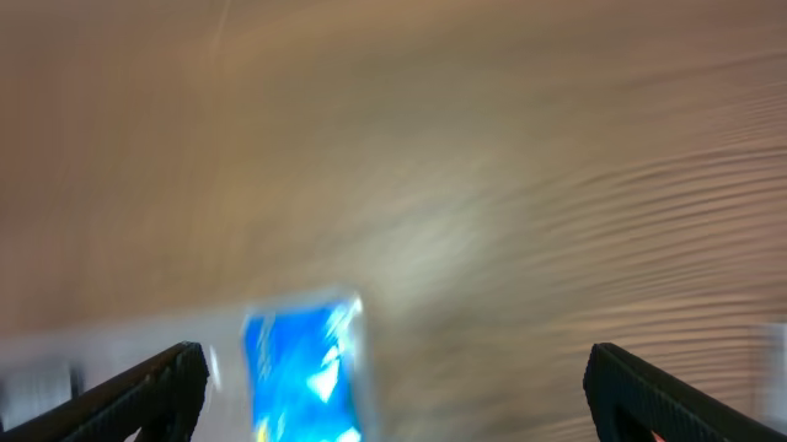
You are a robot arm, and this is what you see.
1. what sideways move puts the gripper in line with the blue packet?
0.075 m to the left
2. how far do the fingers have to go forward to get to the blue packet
0.182 m
